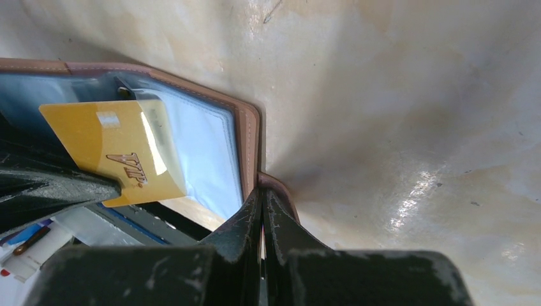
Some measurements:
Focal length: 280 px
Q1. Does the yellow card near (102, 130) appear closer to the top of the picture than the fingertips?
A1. yes

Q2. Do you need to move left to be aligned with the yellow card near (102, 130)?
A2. yes

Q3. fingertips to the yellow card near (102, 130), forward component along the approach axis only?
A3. 16 millimeters

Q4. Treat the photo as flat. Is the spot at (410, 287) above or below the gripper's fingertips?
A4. below

